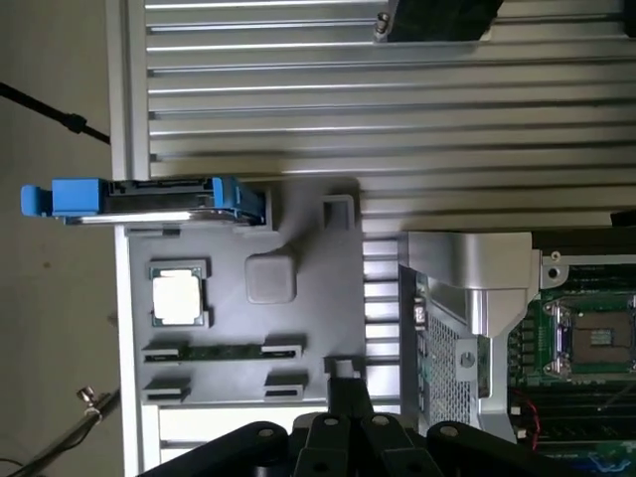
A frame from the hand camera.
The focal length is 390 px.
Prompt: The disk @ (x=164, y=200): less than 21 inches from camera?
Response: Yes

Prompt: I'd like the distance from the camera to the surface at (x=153, y=242). Use inches. Number only.
Response: 14.5

Prompt: Find the depth of the surface at (x=511, y=391). Use inches. Number only.
Response: 13.8

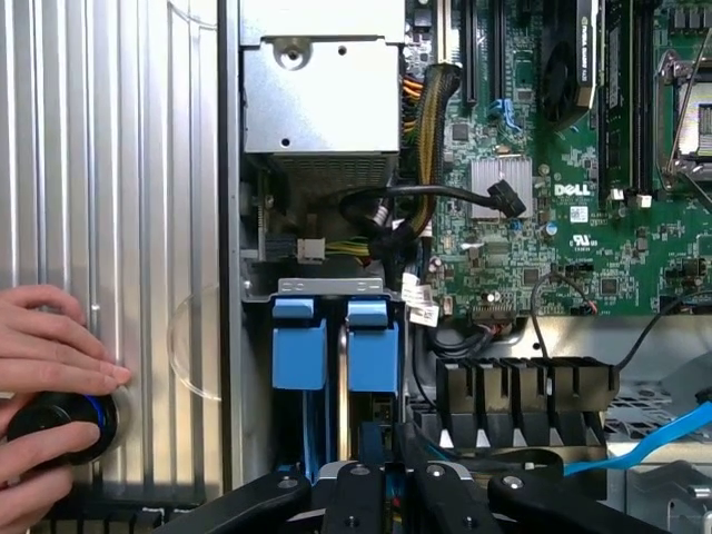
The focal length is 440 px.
Prompt: The disk @ (x=374, y=347): less than 5.8 inches from camera?
Response: No

Prompt: I'd like the distance from the camera to the surface at (x=672, y=305). Use inches. Number only.
Response: 11.3

Prompt: Find the depth of the surface at (x=299, y=432). Use inches. Number only.
Response: 8.6

